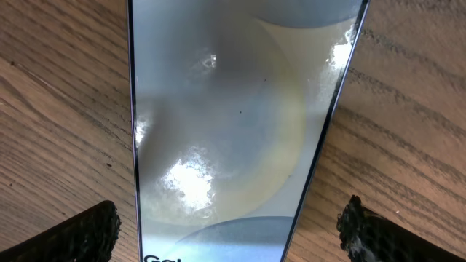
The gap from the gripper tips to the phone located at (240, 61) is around 60 millimeters.
